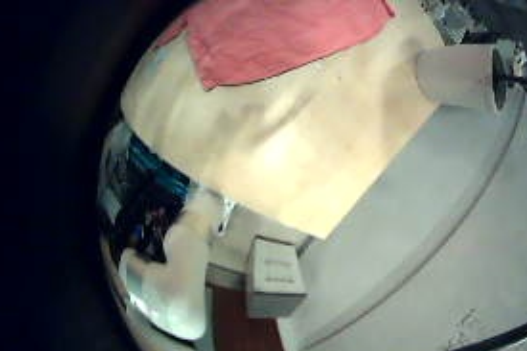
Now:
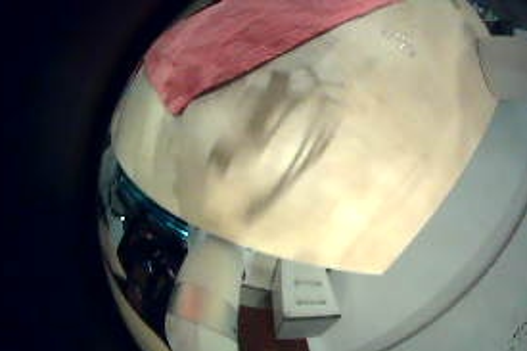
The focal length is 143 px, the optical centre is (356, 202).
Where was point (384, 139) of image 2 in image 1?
[315, 136]
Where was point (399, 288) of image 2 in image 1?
[357, 269]
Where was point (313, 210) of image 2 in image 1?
[271, 177]
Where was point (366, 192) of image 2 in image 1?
[305, 169]
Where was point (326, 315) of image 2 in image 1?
[293, 293]
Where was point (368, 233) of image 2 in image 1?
[309, 199]
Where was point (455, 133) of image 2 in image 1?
[378, 133]
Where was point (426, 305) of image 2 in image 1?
[379, 285]
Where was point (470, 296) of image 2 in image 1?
[417, 278]
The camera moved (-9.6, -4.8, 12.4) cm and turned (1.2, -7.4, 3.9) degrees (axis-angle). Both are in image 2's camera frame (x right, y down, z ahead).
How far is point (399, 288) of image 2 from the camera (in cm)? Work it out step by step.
Match in image 1: (357, 269)
Lens distortion: too large to triangulate
Depth by eye ≈ 71.4 cm
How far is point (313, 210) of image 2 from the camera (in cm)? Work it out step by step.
Match in image 1: (271, 177)
Lens distortion: too large to triangulate
Depth by eye ≈ 18.6 cm
